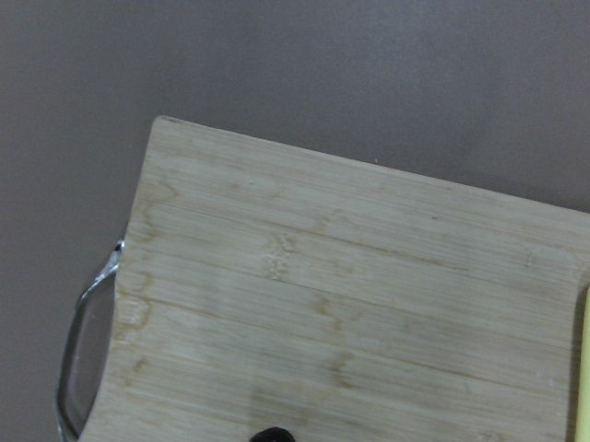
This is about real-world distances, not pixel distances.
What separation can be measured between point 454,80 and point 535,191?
7.1 centimetres

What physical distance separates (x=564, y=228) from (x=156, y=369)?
0.670 ft

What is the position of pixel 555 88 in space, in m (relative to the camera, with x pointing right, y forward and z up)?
(0.134, 0.222, 0.069)

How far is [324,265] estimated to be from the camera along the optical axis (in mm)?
202

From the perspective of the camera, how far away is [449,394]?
0.200 meters

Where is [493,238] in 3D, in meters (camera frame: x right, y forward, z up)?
(0.094, 0.204, -0.008)

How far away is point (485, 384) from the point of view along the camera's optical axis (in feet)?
0.659

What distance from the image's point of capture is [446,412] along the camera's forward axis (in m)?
0.200

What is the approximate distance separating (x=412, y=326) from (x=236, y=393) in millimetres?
88

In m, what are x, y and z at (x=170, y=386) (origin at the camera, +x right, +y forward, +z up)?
(-0.059, 0.200, -0.077)

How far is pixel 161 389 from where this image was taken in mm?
200

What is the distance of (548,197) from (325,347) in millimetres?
138

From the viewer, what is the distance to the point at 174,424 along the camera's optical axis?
199 mm

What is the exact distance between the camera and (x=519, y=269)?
0.204 metres

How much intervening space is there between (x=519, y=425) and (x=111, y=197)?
0.746ft

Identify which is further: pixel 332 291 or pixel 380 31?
pixel 380 31

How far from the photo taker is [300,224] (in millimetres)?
203

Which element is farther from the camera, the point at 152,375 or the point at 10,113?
the point at 10,113

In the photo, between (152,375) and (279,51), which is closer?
(152,375)

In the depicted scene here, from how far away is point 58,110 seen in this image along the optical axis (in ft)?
0.722

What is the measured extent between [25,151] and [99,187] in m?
0.043
